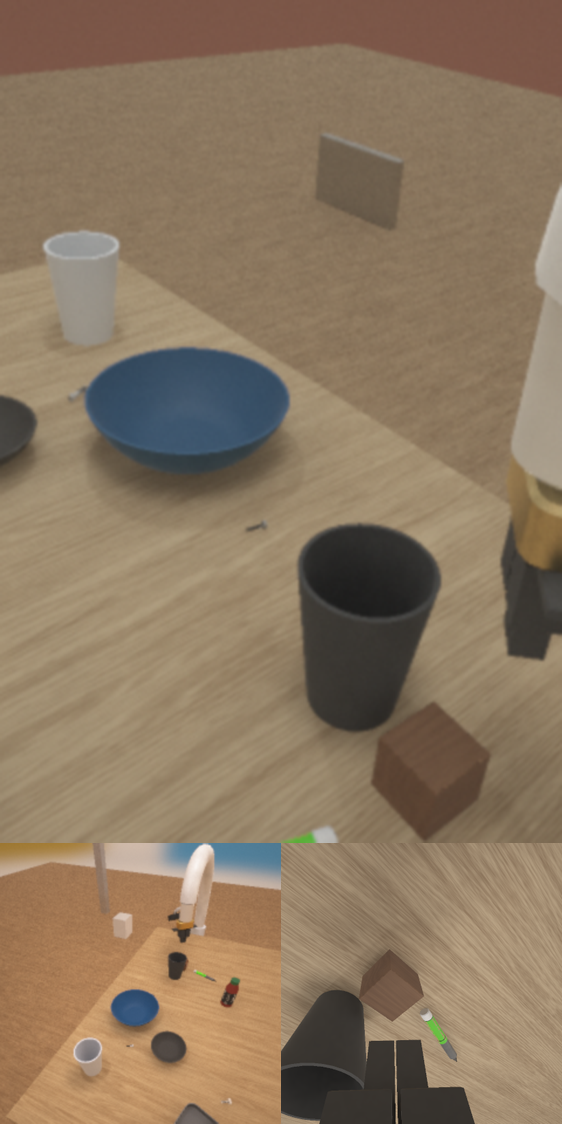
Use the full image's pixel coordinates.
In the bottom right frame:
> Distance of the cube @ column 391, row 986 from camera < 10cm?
No
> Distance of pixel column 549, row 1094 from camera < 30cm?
No
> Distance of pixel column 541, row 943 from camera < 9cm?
No
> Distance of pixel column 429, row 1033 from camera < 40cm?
Yes
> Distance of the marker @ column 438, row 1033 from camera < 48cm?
Yes
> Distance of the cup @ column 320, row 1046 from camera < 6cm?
No
